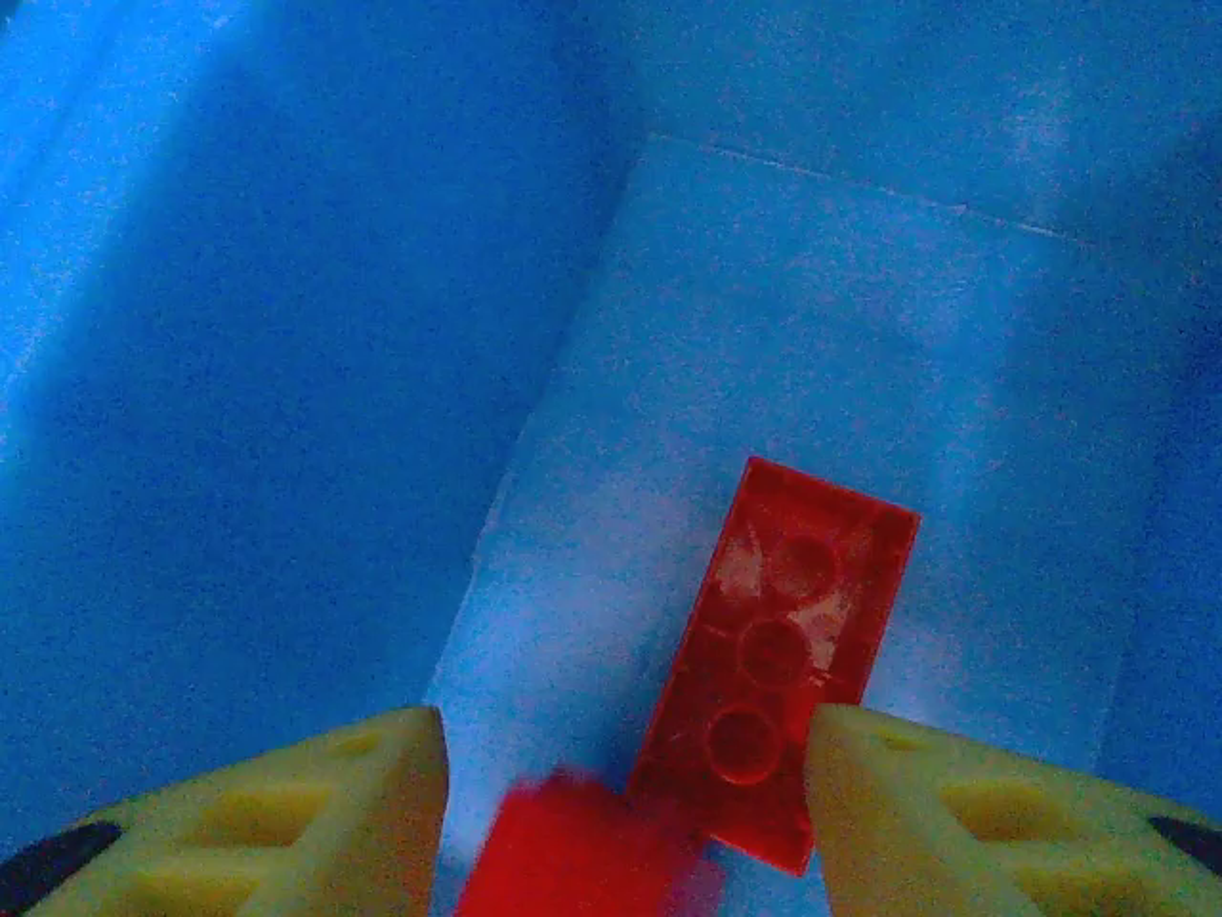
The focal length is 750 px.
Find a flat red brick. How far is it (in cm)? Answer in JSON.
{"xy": [774, 660], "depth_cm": 12.7}
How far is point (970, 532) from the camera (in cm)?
15.1
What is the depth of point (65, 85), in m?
0.068
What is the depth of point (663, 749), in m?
0.126
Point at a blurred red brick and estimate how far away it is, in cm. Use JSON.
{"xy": [573, 856], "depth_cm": 11.3}
